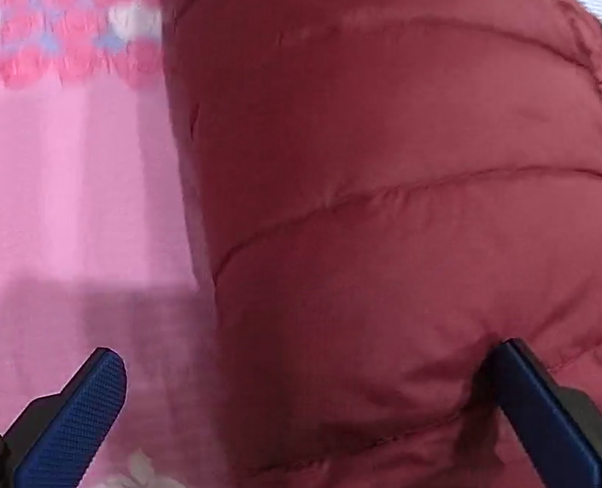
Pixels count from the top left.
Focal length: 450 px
| camera depth of the spot at x=295, y=164 | 129 mm |
| camera depth of the spot at x=412, y=274 | 115 mm |
| camera range to the dark red quilted puffer jacket at x=409, y=194 | 121 mm |
| sensor-to-spot at x=559, y=293 distance | 121 mm |
| camera distance the spot at x=68, y=293 minus the spot at x=352, y=375 | 51 mm |
| the spot at x=312, y=283 depth value | 118 mm |
